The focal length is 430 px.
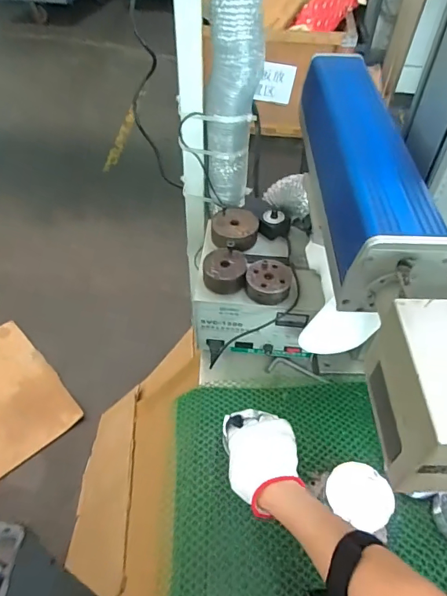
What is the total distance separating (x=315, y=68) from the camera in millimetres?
662

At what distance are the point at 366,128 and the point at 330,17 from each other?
223.1 centimetres

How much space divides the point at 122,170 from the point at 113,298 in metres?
0.95

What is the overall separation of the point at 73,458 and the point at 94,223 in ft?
3.55

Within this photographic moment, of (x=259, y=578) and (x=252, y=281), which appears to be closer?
(x=259, y=578)

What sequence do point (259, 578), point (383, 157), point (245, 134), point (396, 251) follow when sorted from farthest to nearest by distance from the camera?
1. point (245, 134)
2. point (259, 578)
3. point (383, 157)
4. point (396, 251)

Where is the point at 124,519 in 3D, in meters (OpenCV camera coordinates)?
(-0.228, 0.513, 0.990)

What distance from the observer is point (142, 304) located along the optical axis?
181.3cm

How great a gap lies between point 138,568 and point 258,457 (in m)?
0.57

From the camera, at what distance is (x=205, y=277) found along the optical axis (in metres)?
0.67

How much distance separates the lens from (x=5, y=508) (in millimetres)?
1282

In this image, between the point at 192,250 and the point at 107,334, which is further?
the point at 107,334

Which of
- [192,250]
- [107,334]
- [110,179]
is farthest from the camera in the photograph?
[110,179]

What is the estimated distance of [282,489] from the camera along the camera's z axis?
1.494 ft

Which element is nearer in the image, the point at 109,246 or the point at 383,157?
the point at 383,157

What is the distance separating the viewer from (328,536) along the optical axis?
0.41 metres

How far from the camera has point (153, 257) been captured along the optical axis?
182.7 cm

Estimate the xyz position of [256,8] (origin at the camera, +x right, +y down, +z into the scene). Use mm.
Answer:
(45, -396, 587)

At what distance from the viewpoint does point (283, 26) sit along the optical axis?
85.88 inches

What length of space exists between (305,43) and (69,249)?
157.9 cm

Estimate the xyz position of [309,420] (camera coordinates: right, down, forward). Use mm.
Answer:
(137, 195, 684)

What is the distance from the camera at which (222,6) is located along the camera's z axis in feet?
1.91

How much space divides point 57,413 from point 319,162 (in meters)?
1.28
